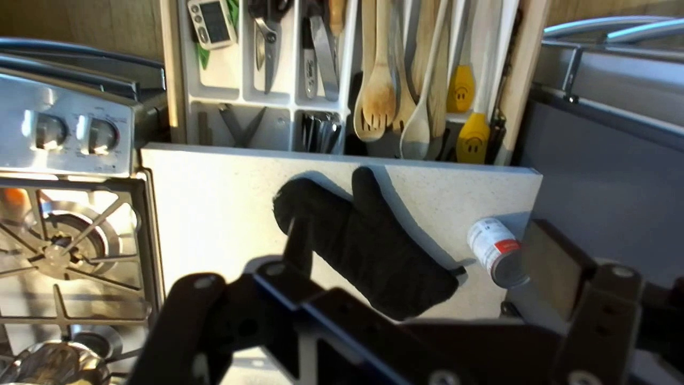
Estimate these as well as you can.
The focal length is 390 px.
- How far from the camera would you say the can seen at <494, 252> is?
- roughly 61.9cm
- How far from the camera would you say the spot at pixel <405, 185> is?
- roughly 67.7cm
- How far from the camera would you say the black oven mitt seen at <368, 252> is?
- roughly 66.4cm
- How far from the camera would you say the spot at pixel <520, 156> is?
- roughly 77.3cm
- How far from the camera would you say the spot at pixel <303, 64> is?
- roughly 71.4cm
- How far from the camera would you say the spot at pixel <156, 199> is?
- roughly 63.4cm
